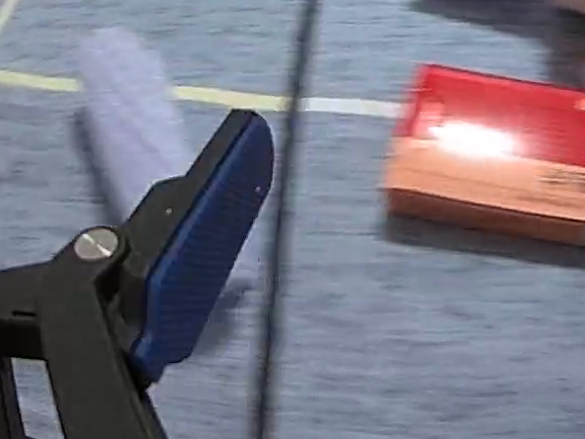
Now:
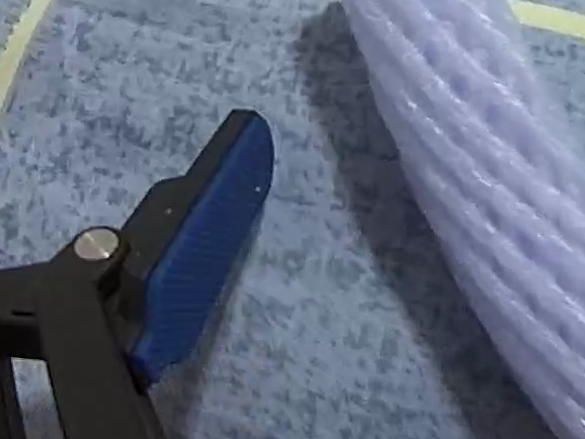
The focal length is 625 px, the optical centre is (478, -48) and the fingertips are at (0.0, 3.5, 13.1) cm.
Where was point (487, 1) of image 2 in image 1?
[152, 88]
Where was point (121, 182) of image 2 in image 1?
out of view
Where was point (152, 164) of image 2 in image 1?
[2, 191]
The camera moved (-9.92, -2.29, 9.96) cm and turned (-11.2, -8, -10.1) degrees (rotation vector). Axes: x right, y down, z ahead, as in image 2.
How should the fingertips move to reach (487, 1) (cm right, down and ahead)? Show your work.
Same point in image 1: (152, 88)
Lens distortion: too large to triangulate
Depth by eye ~ 11.7 cm
Right of the camera = (x - centre x) * depth / focal length = (487 - 478) * 11.7 / 625 = 0.2 cm
Down from the camera = (y - centre y) * depth / focal length = (1 - (-48)) * 11.7 / 625 = 0.9 cm
Offset = (right, down, depth) - fingertips = (0.2, 0.9, 11.7) - (0.0, 3.5, 13.1) = (0.2, -2.6, -1.4) cm
If I closed now, would that point be between the fingertips? no
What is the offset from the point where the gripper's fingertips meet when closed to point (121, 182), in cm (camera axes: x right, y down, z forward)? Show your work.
Same point in image 1: out of view, so can't triangulate
Depth by eye ~ 11.2 cm
Right of the camera ~ -7.7 cm
Down from the camera ~ 5.0 cm
Offset = (right, down, depth) - fingertips = (-7.7, 5.0, 11.2) - (0.0, 3.5, 13.1) = (-7.7, 1.5, -1.9) cm
If I closed now, would that point be between the fingertips? no
